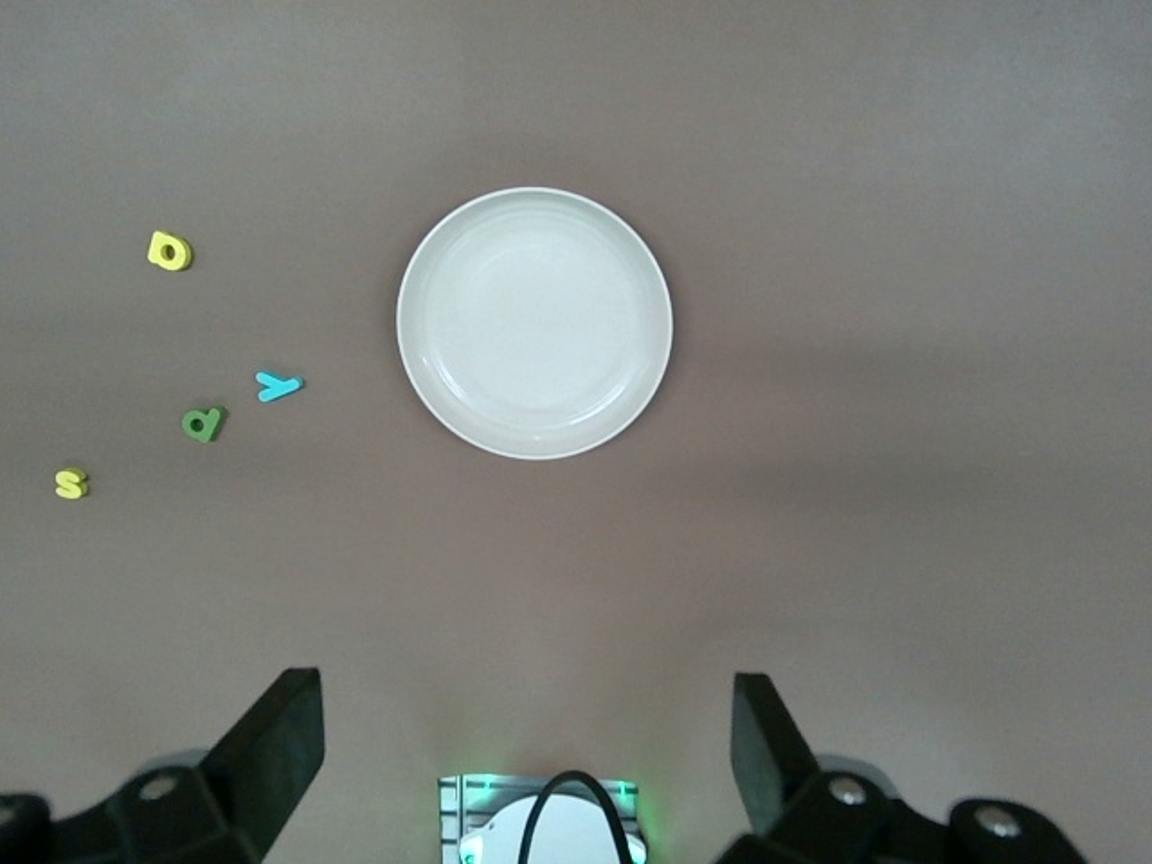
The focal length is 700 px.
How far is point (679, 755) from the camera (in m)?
0.67
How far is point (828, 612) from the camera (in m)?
0.61
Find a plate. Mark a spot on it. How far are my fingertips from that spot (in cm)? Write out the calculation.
Where the fingertips would meet: pixel (534, 688), depth ≈ 16.4 cm
Plate: pixel (533, 310), depth ≈ 51.6 cm
Forward = object depth − fingertip depth = 51.6 − 16.4 = 35.2 cm
Right of the fingertips ≈ -2.4 cm
Down from the fingertips ≈ -15.2 cm
Distance = √(forward² + right² + down²) = √(35.2² + (-2.4)² + (-15.2)²) = 38.4 cm
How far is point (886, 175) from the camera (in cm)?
48.6
